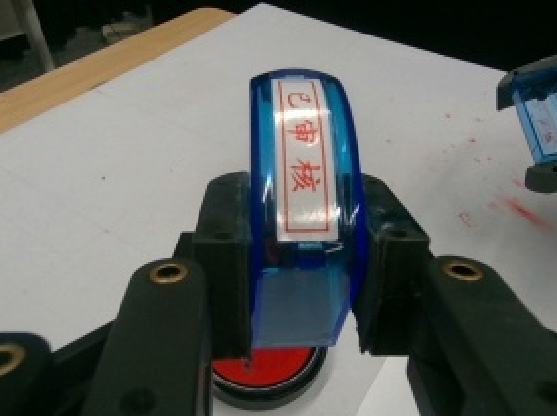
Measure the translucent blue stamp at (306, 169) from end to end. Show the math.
Physical size ≈ 6.7 cm
Edges: (306, 71), (308, 345)
Apparent size = sqrt((308 - 306)^2 + (345 - 71)^2) = 274 px
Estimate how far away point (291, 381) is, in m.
0.199
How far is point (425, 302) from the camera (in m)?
0.078
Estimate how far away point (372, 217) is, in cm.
9.1
